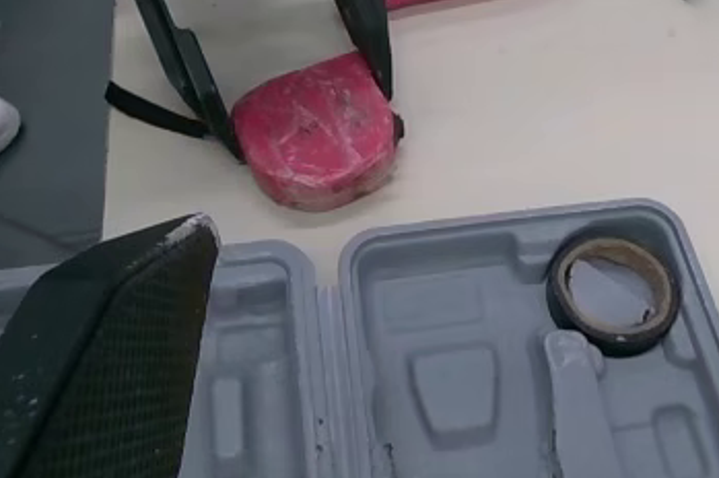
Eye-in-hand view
Q1. If you cut the photo in half but wanted to keep the black tape roll, which half would you keep, left or right?
A1. right

Q2. To centre the black tape roll in a zoomed-in view, which direction should the image itself be dragged, left or right?
A2. left

